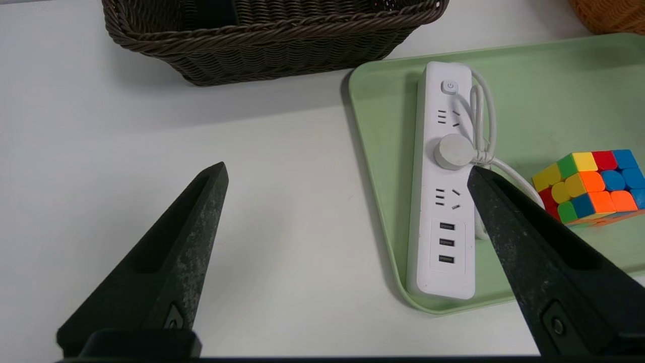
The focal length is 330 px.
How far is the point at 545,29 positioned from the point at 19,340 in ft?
2.107

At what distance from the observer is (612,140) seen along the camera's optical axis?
0.350 metres

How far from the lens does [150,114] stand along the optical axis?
1.139ft

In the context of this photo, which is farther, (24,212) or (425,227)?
(24,212)

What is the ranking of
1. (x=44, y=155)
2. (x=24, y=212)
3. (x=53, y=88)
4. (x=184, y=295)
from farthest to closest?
(x=53, y=88) → (x=44, y=155) → (x=24, y=212) → (x=184, y=295)

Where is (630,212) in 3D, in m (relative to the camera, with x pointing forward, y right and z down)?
(0.264, 0.253, 0.023)

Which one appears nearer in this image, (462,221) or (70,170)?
(462,221)

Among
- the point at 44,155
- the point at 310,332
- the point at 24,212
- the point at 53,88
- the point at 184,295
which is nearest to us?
the point at 184,295

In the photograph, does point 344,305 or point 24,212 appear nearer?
point 344,305

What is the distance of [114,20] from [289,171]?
0.192m

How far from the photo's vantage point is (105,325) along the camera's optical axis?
0.062 meters

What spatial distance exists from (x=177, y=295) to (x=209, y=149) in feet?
0.904

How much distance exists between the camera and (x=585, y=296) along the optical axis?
6.8cm

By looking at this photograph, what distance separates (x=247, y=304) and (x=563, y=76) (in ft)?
1.419

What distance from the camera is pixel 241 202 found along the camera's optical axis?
31.3 centimetres

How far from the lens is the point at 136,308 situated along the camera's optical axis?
0.065 meters

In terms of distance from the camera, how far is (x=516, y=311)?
0.282 metres

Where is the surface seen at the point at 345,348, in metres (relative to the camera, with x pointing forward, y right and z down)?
(0.268, 0.020, 0.136)

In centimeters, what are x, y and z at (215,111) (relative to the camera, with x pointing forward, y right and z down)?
(35.0, -11.5, -7.8)

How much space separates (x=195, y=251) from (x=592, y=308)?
94 millimetres

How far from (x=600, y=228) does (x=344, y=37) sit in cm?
30.6

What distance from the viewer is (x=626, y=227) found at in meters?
0.313

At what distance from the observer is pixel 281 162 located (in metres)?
0.330
